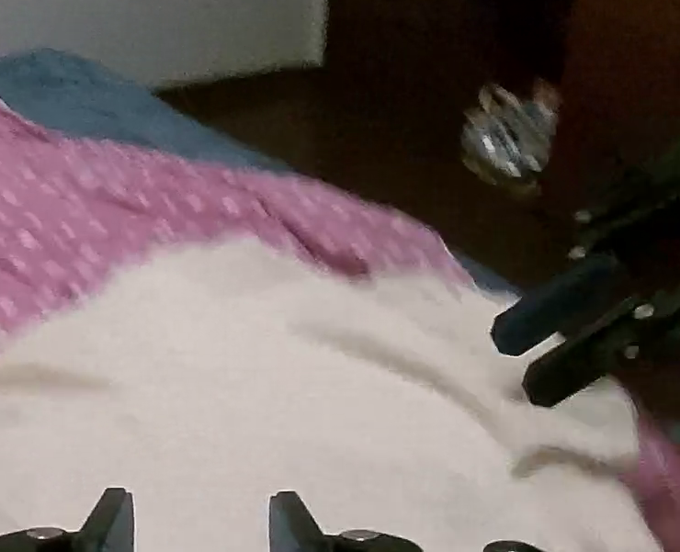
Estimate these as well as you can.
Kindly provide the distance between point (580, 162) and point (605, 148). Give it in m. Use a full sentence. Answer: The segment joining point (580, 162) and point (605, 148) has a length of 0.09 m.
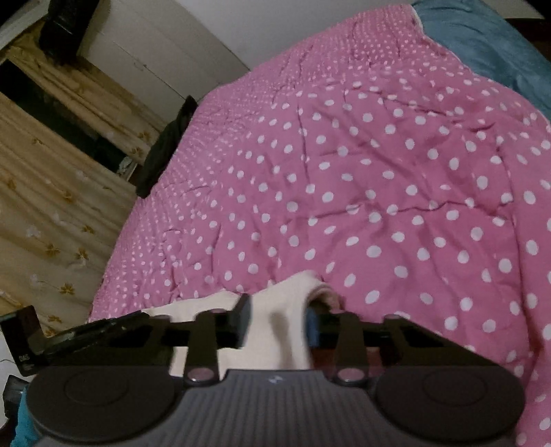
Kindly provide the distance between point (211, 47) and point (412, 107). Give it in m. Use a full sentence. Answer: The segment joining point (211, 47) and point (412, 107) has a length of 1.99 m.
